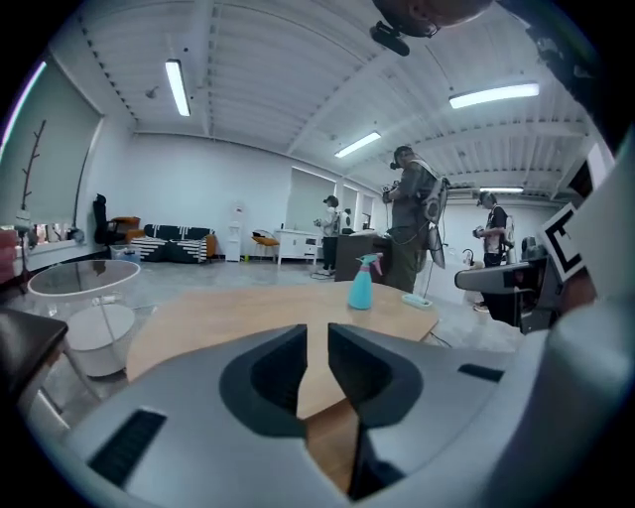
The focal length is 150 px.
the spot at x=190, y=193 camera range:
2.4 m
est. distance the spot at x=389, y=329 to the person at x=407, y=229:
1.1 m
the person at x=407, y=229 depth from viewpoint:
1.2 m
